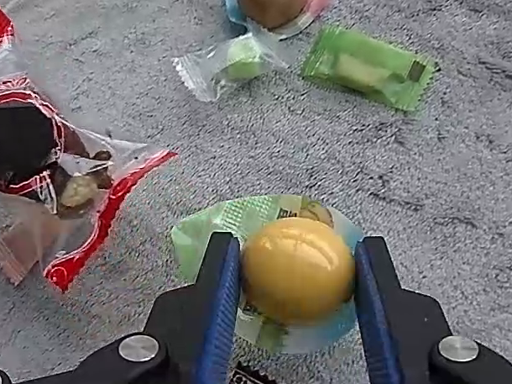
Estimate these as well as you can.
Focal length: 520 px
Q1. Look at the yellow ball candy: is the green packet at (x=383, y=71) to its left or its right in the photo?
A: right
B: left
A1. A: right

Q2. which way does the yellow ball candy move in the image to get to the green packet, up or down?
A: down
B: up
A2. B: up

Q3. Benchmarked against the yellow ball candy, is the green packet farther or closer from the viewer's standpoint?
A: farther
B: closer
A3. A: farther

